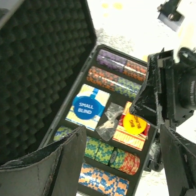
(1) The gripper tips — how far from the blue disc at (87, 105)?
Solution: 22.9 cm
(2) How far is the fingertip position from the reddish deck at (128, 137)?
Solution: 22.3 cm
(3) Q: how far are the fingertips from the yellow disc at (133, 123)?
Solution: 21.6 cm
